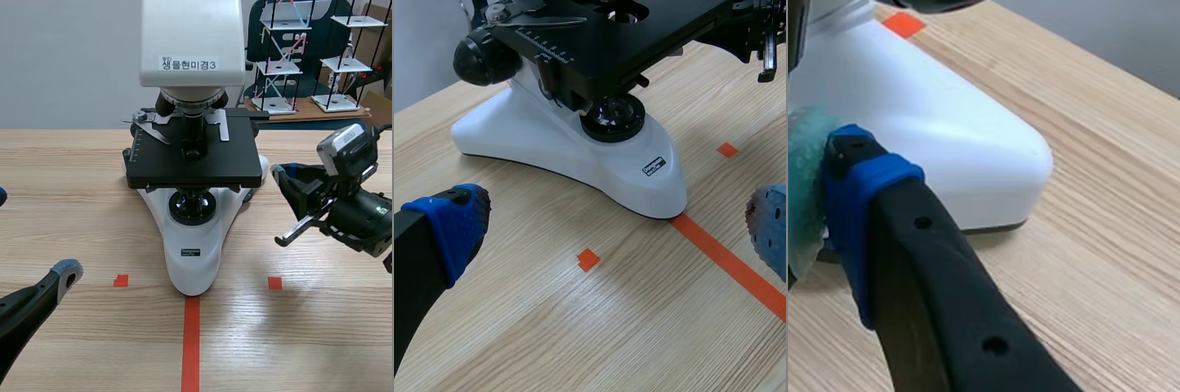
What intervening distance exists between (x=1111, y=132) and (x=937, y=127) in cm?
14.3

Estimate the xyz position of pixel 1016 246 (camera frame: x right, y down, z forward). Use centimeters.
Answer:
(1.3, 2.2, 27.6)

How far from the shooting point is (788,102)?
0.687ft

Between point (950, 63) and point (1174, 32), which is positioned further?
point (1174, 32)

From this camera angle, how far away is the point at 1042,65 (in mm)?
379

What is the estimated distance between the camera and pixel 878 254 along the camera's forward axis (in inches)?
3.89

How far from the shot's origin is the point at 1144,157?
34.4cm

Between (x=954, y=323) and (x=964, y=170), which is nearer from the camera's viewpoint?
(x=954, y=323)

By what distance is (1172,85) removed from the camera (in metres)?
1.345

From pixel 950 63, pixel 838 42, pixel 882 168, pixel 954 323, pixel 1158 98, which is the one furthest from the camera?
pixel 1158 98

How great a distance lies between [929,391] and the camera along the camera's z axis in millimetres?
74

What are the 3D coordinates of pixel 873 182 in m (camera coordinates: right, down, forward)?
(-0.018, -0.002, 0.100)

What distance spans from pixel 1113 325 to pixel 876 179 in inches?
7.27

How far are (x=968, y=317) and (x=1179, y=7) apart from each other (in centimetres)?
127.2

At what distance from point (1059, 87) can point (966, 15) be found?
0.082 m

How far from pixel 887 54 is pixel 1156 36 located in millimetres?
1129

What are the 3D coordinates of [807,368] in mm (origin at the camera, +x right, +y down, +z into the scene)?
(-61, 60, 210)

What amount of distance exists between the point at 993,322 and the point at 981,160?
0.169m

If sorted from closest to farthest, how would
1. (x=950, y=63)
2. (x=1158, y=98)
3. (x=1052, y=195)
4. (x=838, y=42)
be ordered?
(x=838, y=42) → (x=1052, y=195) → (x=950, y=63) → (x=1158, y=98)

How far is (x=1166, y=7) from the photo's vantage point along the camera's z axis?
1230 mm

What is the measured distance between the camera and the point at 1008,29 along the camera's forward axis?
1.301 ft

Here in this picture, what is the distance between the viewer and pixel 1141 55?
1.306 meters
